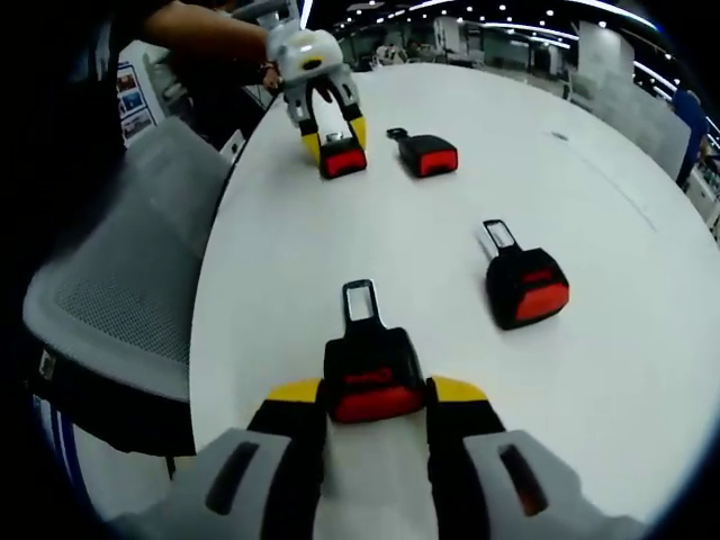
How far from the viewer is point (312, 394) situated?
0.092 metres

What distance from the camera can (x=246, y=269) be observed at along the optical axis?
7.91 inches

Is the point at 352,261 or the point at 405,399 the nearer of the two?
the point at 405,399

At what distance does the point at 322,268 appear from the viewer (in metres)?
0.185

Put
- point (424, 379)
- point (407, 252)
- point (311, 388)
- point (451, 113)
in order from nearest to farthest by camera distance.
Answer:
point (311, 388), point (424, 379), point (407, 252), point (451, 113)

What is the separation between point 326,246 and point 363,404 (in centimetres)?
13.2

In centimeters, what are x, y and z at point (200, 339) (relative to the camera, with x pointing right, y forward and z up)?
(-14.7, 16.5, -5.6)

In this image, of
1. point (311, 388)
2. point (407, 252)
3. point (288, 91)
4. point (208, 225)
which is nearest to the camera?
point (311, 388)

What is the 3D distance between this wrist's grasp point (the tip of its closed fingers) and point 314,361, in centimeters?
4.2

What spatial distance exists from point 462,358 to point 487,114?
47.2cm

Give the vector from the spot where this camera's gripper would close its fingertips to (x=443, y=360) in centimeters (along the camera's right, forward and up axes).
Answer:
(4.0, 0.3, 1.2)

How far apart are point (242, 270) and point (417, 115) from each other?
39.8 centimetres

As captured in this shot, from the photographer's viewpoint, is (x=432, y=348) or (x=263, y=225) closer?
(x=432, y=348)

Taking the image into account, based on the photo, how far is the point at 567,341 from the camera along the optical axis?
11.4 centimetres

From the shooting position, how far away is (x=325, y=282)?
0.176 meters

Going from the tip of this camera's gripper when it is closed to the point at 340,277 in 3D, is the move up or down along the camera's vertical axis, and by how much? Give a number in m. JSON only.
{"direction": "up", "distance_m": 0.060}

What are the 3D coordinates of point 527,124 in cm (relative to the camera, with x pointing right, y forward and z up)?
(31.3, 31.7, 29.8)

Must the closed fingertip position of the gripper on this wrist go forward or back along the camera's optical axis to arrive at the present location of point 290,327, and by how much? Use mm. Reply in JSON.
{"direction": "forward", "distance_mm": 33}

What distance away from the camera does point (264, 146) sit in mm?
404

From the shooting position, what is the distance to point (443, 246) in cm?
17.7

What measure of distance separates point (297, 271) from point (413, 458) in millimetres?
159

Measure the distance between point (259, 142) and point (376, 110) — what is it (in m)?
0.271

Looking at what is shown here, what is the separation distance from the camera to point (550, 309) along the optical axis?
113 mm

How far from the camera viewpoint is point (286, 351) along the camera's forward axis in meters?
0.149

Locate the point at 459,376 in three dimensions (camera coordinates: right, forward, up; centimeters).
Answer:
(5.3, 12.1, -5.8)

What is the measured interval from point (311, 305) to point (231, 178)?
1.090ft

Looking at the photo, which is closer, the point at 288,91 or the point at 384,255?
the point at 384,255
